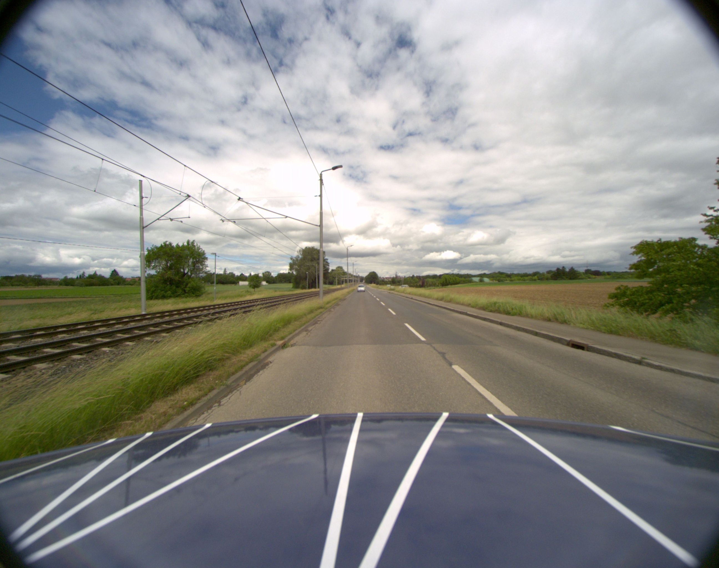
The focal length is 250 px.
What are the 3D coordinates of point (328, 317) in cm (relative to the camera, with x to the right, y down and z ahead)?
(-173, 162, 1348)

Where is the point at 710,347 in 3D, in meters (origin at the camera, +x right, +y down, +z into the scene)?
(7.47, 1.29, 5.39)

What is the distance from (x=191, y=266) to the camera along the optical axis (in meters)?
34.9

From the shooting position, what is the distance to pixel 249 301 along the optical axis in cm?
2618

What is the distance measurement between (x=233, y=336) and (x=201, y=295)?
36.0 meters

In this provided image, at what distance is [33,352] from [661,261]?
817 inches

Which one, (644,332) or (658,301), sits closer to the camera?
(644,332)

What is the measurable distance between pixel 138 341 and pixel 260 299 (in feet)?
72.1

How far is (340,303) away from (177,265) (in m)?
25.1

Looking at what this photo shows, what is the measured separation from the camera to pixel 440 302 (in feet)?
69.9

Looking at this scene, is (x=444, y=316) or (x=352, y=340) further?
(x=444, y=316)

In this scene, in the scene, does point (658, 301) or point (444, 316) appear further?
point (444, 316)

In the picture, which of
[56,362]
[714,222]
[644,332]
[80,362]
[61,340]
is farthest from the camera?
[714,222]

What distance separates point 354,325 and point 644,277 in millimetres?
11092

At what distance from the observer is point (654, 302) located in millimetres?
8759

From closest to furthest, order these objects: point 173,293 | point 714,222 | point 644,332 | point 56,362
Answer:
point 56,362, point 644,332, point 714,222, point 173,293

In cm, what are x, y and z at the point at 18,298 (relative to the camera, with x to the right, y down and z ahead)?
(-6944, 227, 5117)

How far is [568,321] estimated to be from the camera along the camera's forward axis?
9.26 m

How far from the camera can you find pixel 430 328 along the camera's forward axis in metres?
9.58

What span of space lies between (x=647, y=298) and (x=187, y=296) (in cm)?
4261

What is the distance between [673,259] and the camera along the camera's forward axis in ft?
28.6

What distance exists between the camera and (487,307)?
46.3ft

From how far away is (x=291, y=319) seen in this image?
30.4 ft
